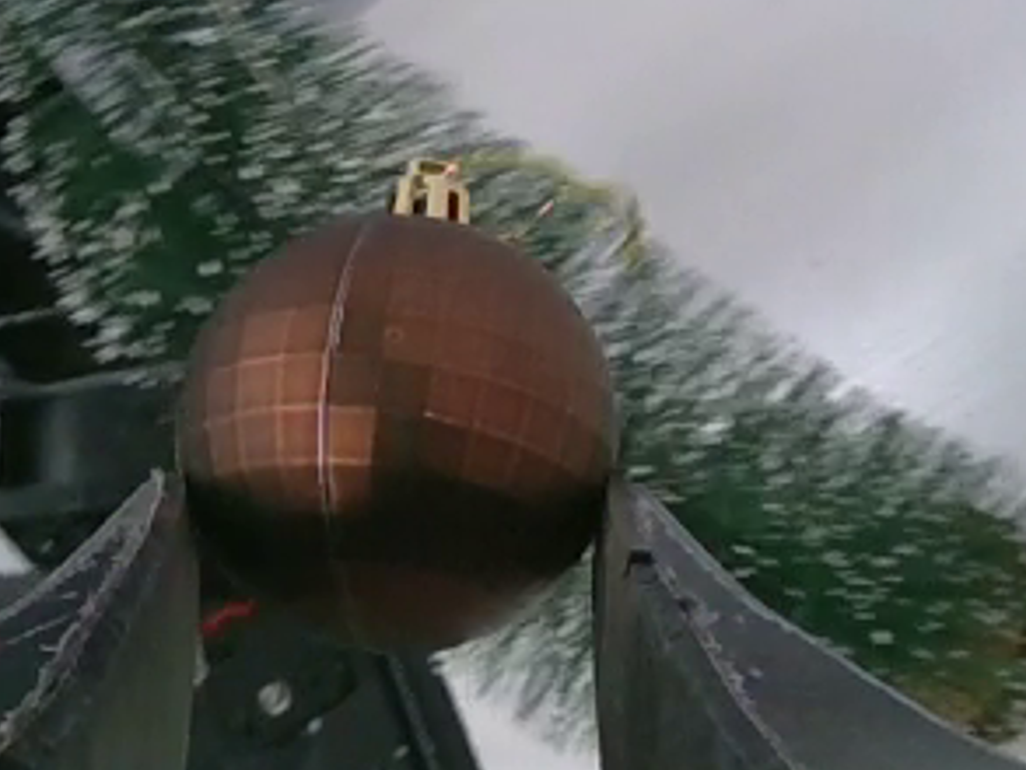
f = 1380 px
Query: If the tree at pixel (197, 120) were knocked straight sideways toward the farther of the photo's left and right edges, which edge would it head for, left or right?
A. right
B. left
Result: A
Query: Which statement about distance from the camera is false: the tree is nearer or the copper ball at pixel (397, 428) is nearer?
A. the copper ball is nearer
B. the tree is nearer
Result: B
Query: If the camera were focused on the tree, would switching to the copper ball mean focusing farther away?
A. yes
B. no
Result: B
Query: If the box drawn around the copper ball is expanded until it covers the tree too, which vertical edge of the box stays where it was, the right or left one?
A. right
B. left
Result: A
